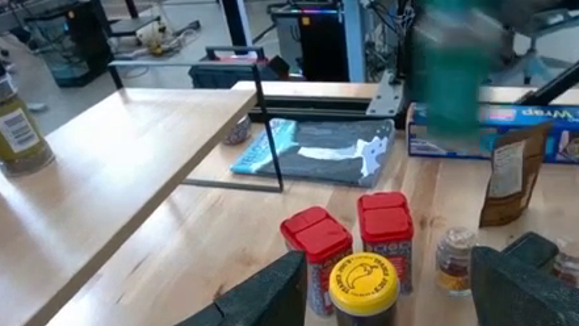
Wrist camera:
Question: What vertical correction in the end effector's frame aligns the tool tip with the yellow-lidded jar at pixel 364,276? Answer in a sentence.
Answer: The gripper's vertical error to the yellow-lidded jar at pixel 364,276, expressed in its own frame, is 0.104 m down.

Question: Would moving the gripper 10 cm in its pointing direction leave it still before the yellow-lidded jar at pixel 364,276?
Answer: yep

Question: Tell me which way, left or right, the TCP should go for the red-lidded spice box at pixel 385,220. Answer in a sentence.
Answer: The lateral correction needed for the red-lidded spice box at pixel 385,220 is to the right.

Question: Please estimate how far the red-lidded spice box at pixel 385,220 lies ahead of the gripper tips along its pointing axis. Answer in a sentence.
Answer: The along-axis distance from the fingertips to the red-lidded spice box at pixel 385,220 works out to 0.262 m.

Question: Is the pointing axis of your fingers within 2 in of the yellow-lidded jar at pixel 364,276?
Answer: nope

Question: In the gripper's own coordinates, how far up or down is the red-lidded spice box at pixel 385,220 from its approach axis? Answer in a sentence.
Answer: The gripper's vertical error to the red-lidded spice box at pixel 385,220, expressed in its own frame, is 0.101 m down.

